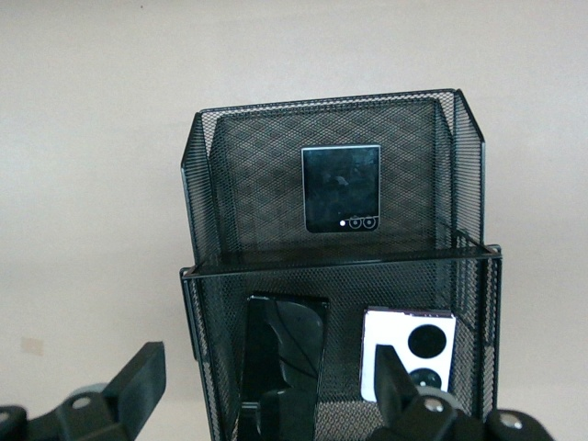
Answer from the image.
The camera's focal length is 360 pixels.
[request] is point (360, 182) closer than 0.2 metres to the camera
Yes or no?
[reply] No
[request] how far between point (378, 41) and point (158, 75)
Answer in metres.
[reply] 0.247
[request] If you measured straight from point (415, 175) to point (360, 182) with a ruler, what would you get in metres?
[reply] 0.092
[request] What's the depth to point (158, 75) in metres?
[reply] 0.399
[request] Depth estimate for point (410, 36), please. Answer in metres.
[reply] 0.382
[request] Camera distance of point (415, 175) in metres?
[reply] 0.408
[request] How far away does point (252, 229) sit from the point where this was shot in metres?
[reply] 0.429
[request] Estimate depth: point (378, 41). Answer in metres.
[reply] 0.384
